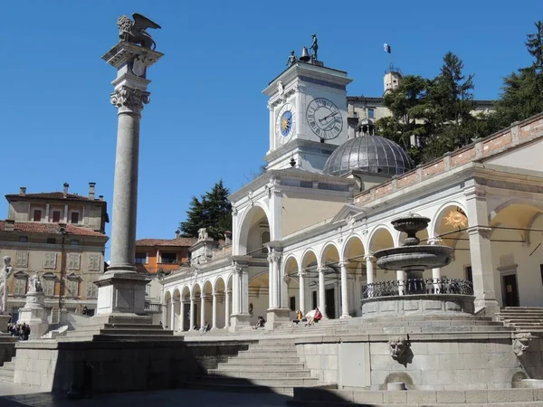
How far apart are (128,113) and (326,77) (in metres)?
34.6

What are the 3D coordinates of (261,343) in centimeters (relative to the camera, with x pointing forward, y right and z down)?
(1916, -33, 440)

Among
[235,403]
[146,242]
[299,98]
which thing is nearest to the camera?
[235,403]

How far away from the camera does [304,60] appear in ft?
168

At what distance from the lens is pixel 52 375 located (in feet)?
46.6

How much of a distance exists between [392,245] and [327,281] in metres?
8.65

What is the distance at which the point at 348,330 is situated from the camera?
15.0 metres

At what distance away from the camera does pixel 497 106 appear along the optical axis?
5166 cm

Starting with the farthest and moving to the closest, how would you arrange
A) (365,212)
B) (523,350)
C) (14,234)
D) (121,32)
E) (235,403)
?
(14,234) > (365,212) > (121,32) > (523,350) > (235,403)

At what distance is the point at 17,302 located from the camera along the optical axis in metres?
57.6

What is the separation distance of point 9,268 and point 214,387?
2112 cm

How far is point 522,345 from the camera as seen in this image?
13.9 m

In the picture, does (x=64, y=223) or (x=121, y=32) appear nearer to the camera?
(x=121, y=32)

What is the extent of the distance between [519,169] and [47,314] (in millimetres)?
31875

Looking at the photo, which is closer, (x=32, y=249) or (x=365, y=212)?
(x=365, y=212)

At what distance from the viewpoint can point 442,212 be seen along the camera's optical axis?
2433 cm

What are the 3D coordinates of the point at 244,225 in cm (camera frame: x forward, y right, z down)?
(4138, -182, 151)

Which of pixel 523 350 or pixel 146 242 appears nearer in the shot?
pixel 523 350

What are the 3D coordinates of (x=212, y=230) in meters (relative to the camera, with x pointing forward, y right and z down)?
(68.88, -6.71, 3.02)

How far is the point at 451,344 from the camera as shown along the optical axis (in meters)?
12.9

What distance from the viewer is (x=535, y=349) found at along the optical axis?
50.6 feet

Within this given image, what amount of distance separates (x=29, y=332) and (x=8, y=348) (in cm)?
914

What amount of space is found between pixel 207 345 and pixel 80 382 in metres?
3.98
